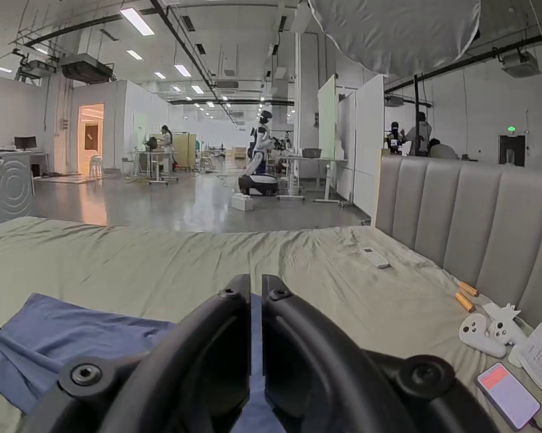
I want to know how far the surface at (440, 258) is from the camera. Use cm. 66.6cm.
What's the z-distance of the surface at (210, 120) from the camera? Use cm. 691.2cm.
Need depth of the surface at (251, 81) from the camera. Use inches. 274.6in.
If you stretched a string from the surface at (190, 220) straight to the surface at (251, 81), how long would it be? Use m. 6.150m.
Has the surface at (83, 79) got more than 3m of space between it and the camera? Yes.
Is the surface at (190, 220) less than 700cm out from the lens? Yes.
